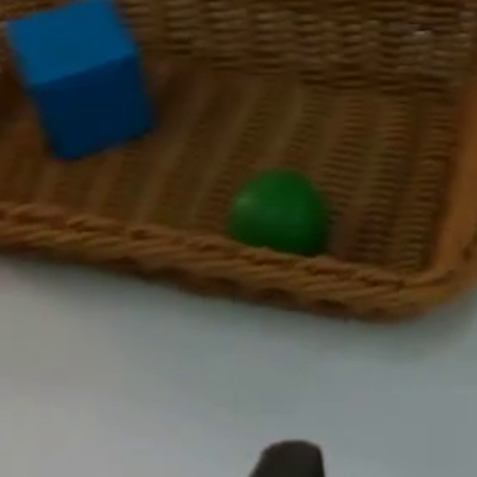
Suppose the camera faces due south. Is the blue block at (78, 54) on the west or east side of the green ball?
east

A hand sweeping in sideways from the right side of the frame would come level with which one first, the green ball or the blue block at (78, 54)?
the green ball

